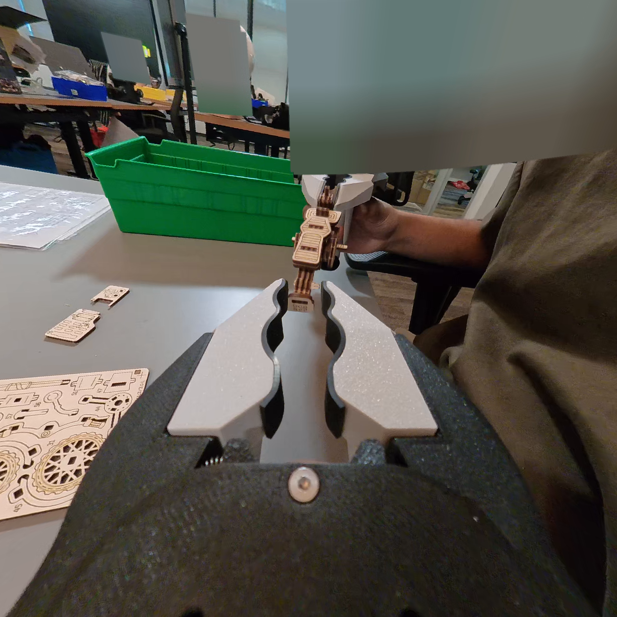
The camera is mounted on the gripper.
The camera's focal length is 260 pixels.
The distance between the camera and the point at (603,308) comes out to sixteen centimetres.
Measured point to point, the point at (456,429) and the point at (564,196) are twenty-five centimetres apart.
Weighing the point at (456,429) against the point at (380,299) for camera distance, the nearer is the point at (456,429).
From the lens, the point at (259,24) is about four hundred fifty-five centimetres away.
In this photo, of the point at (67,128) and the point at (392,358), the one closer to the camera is the point at (392,358).
